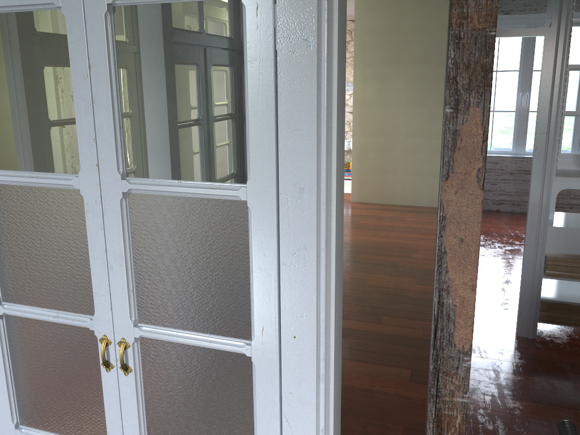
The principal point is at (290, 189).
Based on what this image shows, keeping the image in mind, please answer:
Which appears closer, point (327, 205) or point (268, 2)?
point (268, 2)

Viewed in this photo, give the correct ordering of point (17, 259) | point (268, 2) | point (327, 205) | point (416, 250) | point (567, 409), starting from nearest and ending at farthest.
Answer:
point (268, 2) < point (327, 205) < point (17, 259) < point (567, 409) < point (416, 250)

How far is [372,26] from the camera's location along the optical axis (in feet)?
23.5

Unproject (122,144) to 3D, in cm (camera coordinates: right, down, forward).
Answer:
(-45, -12, 134)

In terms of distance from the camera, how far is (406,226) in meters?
6.48

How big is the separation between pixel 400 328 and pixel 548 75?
81.7 inches

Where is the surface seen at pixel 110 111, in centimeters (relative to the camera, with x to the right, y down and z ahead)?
(-47, -20, 131)

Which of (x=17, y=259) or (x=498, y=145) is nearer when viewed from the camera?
(x=17, y=259)

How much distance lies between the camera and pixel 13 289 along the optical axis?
5.17 ft

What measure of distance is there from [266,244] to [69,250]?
629mm

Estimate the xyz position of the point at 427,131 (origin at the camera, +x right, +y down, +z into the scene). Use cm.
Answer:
(198, -84, 724)

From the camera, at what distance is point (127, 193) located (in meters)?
1.37

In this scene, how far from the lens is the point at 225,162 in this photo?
126cm

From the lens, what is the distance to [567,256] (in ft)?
11.7

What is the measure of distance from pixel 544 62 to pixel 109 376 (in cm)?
316

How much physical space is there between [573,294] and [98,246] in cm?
351

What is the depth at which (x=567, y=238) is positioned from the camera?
3.47 metres

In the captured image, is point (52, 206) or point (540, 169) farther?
point (540, 169)

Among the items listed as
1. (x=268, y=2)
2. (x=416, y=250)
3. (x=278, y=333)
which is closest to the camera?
(x=268, y=2)

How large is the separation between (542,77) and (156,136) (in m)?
2.90

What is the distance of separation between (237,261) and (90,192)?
1.50 feet

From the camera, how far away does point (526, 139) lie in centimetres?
698

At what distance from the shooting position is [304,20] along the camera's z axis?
110 cm
